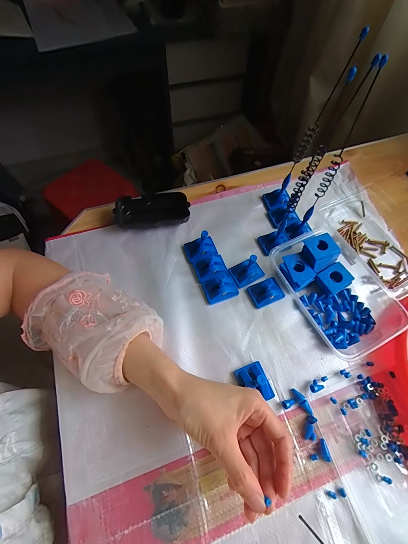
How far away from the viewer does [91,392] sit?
0.294 meters

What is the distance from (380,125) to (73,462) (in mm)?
973

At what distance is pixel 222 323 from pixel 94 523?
0.781 ft

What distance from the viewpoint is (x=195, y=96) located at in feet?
3.298

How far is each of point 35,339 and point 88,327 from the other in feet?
0.266

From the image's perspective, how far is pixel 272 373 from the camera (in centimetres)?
31.6

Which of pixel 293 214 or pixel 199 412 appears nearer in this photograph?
pixel 199 412

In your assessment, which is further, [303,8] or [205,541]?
[303,8]

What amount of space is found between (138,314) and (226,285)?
0.419 ft

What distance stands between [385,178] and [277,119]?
82.9cm

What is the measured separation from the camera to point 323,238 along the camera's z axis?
0.366 metres

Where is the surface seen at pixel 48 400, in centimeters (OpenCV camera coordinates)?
(-20.9, 17.4, 34.6)

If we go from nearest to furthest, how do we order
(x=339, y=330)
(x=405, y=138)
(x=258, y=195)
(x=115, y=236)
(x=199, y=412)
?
(x=199, y=412)
(x=339, y=330)
(x=115, y=236)
(x=258, y=195)
(x=405, y=138)

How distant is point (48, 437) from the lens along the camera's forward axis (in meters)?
0.333

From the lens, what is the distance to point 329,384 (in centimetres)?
31.1

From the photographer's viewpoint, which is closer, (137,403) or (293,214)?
(137,403)

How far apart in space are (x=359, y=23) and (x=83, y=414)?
0.970 metres

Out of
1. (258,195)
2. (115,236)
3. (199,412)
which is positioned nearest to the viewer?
(199,412)

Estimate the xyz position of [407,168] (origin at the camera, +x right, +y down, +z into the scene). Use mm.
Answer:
(388, -197, 495)

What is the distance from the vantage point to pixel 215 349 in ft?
1.077

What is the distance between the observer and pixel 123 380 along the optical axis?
0.276 metres

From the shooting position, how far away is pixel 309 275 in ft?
1.171

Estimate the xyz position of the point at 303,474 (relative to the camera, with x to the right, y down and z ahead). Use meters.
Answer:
(0.106, 0.216, 0.271)
